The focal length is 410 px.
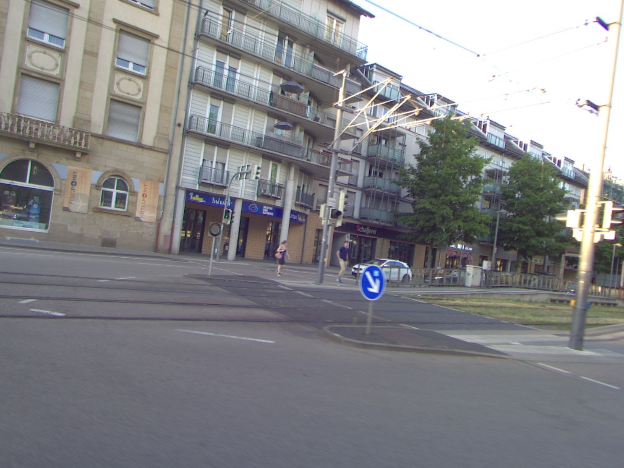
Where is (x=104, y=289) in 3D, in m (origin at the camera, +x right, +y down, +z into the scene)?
(-4.60, 1.19, 9.16)

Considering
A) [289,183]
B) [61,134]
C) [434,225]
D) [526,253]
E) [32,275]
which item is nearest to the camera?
[32,275]

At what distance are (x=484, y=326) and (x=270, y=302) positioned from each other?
5.81m

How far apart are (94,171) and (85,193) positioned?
116 centimetres

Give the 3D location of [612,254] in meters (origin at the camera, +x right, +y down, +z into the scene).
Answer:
(37.75, 2.51, 51.96)

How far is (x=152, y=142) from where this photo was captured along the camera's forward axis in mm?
23332

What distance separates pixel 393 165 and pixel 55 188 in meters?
26.9

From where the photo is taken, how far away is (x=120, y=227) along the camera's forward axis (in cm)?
2257

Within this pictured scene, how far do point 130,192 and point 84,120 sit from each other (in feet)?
13.4

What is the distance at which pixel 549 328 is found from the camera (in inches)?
499

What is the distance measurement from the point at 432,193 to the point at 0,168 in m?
29.3

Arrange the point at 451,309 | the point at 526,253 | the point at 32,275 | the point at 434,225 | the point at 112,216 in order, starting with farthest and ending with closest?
the point at 526,253 → the point at 434,225 → the point at 112,216 → the point at 451,309 → the point at 32,275

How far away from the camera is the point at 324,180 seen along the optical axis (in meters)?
35.3

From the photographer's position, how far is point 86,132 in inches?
842

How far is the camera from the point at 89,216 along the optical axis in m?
21.7

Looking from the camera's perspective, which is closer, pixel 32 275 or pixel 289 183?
pixel 32 275

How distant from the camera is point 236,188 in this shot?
2656 centimetres

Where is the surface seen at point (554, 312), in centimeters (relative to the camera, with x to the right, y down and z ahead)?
(1090, 343, 1857)

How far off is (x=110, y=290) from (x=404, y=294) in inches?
462

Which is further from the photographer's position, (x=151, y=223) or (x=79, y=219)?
(x=151, y=223)

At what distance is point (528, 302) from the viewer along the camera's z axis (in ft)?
74.6

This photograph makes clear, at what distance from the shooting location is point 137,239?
75.7 ft
